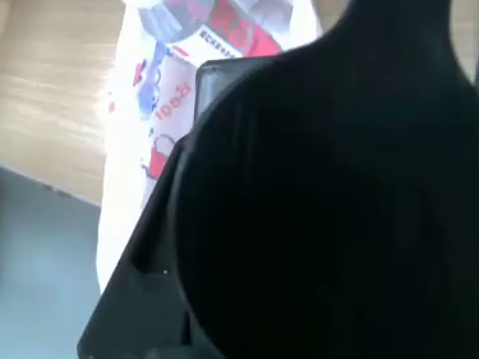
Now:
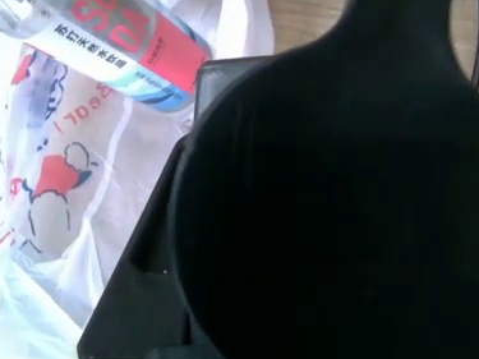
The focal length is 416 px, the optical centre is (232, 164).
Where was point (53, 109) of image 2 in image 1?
[154, 105]
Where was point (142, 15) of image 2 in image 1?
[244, 22]
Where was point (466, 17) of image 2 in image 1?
[470, 3]
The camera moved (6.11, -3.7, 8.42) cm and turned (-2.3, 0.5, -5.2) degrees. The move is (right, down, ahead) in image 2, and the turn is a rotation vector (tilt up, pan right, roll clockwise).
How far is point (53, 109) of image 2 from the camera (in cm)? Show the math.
Match in image 1: (154, 105)
Lens distortion: small
With the camera's turn undone = (154, 105) rotated by (2.3, -0.5, 5.2) degrees = (156, 81)
Disparity in x = 156 - 53 = 103 px
Pixels from centre = 156 - 232 = -76 px
Depth = (focal length · move right - pixels from centre · move ahead) / disparity = (416 · 6.11 - (-76) · 8.42) / 103 = (2541.76 - (-639.92)) / 103 = 3181.68 / 103 = 30.9 cm
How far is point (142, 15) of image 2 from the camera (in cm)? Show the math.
Match in image 1: (244, 22)
Lens distortion: small
With the camera's turn undone = (244, 22) rotated by (2.3, -0.5, 5.2) degrees = (254, 5)
Disparity in x = 254 - 142 = 112 px
Pixels from centre = 254 - 232 = 22 px
Depth = (focal length · move right - pixels from centre · move ahead) / disparity = (416 · 6.11 - 22 · 8.42) / 112 = (2541.76 - 185.24) / 112 = 2356.52 / 112 = 21.0 cm
